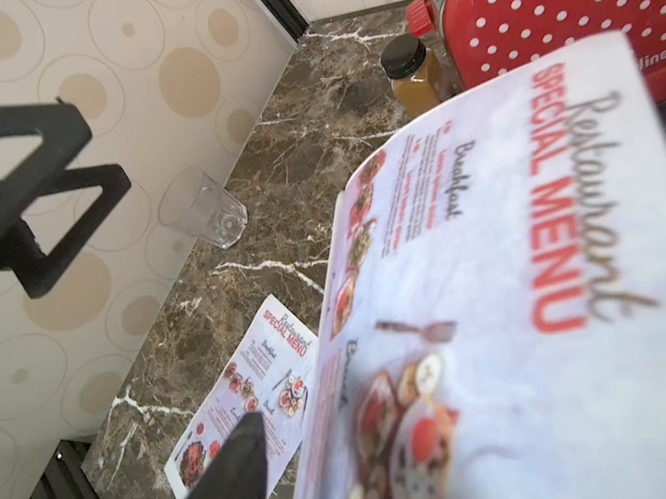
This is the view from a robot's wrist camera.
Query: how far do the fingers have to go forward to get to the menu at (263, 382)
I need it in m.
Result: 0.249 m
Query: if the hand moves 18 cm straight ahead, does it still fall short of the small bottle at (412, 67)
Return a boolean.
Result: True
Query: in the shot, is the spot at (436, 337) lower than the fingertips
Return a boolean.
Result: False
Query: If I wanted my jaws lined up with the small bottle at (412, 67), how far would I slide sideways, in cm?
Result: Right: 5.2 cm
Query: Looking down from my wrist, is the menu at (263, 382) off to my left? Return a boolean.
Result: True
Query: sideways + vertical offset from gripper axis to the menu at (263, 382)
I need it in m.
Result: Left: 0.099 m, down: 0.278 m
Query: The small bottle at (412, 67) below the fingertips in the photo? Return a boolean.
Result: False
